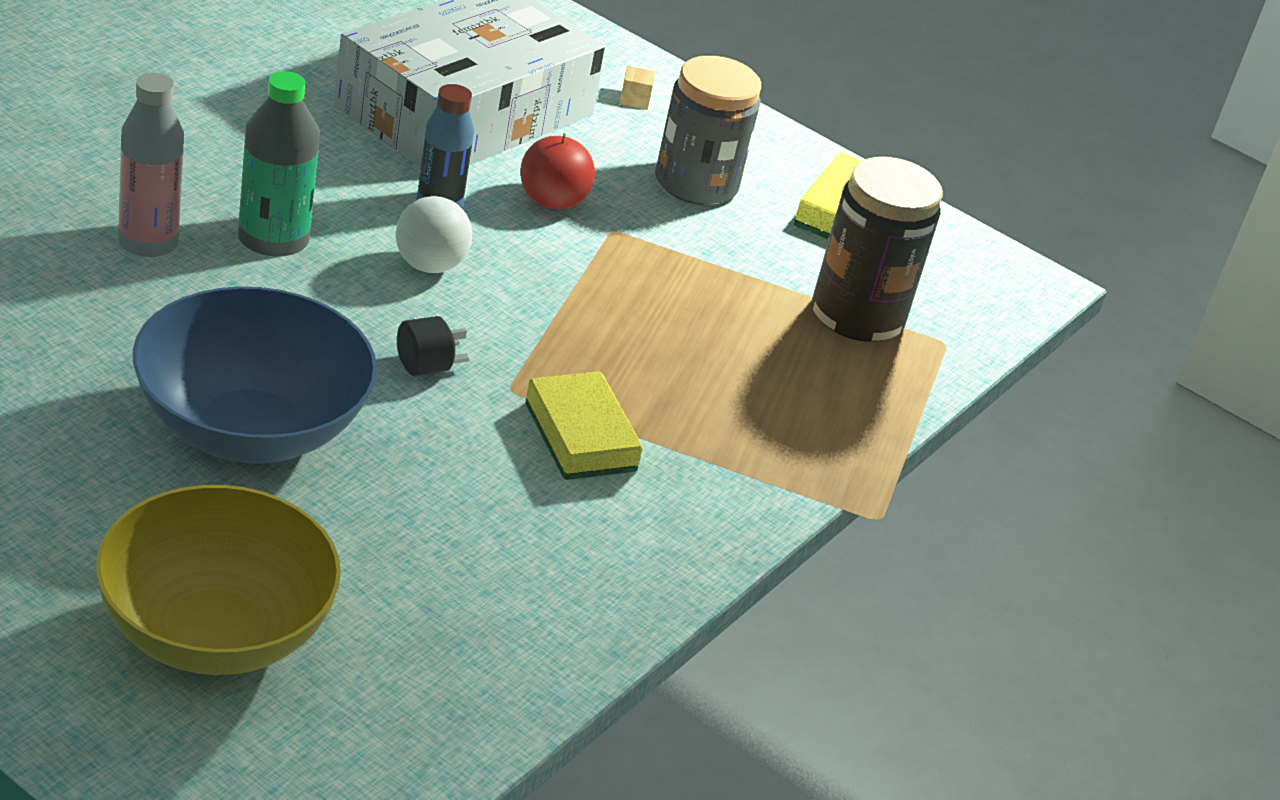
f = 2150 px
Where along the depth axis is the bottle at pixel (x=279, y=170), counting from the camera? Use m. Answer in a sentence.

The estimated depth of the bottle at pixel (x=279, y=170) from the camera is 1.82 m.

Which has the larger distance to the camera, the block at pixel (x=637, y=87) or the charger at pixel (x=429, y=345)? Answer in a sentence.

Of the two, the block at pixel (x=637, y=87) and the charger at pixel (x=429, y=345), the farther is the block.

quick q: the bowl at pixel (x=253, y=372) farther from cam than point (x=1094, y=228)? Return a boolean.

false

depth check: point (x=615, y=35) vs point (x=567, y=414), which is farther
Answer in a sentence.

Comparing point (x=567, y=414) and point (x=615, y=35), the more distant object is point (x=615, y=35).

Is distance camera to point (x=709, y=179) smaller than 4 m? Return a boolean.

true

